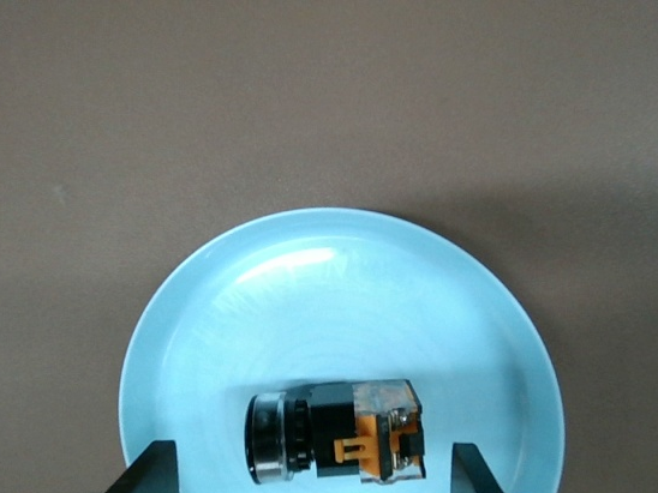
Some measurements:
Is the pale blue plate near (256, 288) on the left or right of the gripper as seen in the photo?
The pale blue plate near (256, 288)? left.

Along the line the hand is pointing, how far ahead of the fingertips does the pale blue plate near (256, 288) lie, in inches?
1.5 inches or so.

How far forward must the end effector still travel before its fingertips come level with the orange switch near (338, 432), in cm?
Still 0.7 centimeters.

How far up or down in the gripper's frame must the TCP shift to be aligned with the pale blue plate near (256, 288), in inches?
It's 2.4 inches up.

